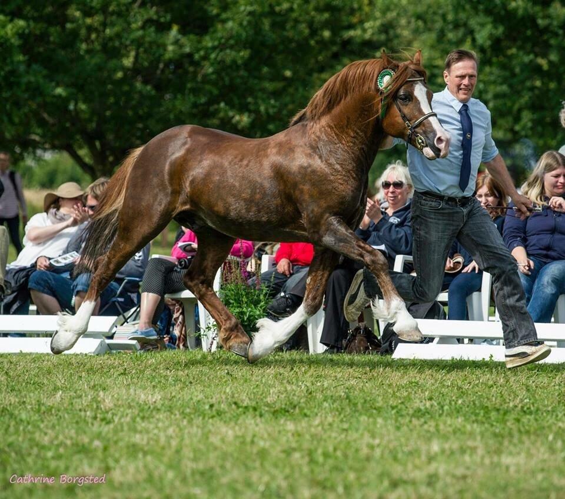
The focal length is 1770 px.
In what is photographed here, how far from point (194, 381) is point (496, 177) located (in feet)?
9.49

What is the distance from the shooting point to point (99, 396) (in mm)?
11117

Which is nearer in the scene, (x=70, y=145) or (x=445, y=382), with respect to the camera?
(x=445, y=382)

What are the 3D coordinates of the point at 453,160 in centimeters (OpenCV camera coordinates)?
(120, -63, 1245)

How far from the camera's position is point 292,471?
7434 millimetres

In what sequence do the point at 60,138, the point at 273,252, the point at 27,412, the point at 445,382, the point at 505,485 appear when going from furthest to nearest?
the point at 60,138
the point at 273,252
the point at 445,382
the point at 27,412
the point at 505,485

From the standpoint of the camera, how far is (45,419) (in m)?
9.74

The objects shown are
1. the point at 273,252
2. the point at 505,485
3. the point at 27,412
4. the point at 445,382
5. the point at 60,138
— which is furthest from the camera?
the point at 60,138

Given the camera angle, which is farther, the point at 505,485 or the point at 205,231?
the point at 205,231

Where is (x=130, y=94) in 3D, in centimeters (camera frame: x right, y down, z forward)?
(-368, -376, 4287)

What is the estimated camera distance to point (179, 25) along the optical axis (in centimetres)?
4541

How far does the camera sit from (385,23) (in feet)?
193

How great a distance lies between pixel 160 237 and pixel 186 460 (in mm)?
54406

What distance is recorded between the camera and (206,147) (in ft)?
46.5

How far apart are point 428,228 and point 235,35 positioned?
29.8 metres

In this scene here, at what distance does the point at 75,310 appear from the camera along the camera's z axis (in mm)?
18984

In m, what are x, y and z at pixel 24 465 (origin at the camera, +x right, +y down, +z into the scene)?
(-1.14, 0.95, 7.80)

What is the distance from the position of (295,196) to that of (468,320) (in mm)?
3233

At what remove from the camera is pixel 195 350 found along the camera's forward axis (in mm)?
17078

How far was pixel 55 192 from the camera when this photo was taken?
21.6 meters

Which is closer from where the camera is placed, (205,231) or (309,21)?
(205,231)

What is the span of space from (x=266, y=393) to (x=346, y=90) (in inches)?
112

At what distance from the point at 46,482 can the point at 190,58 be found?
123 feet
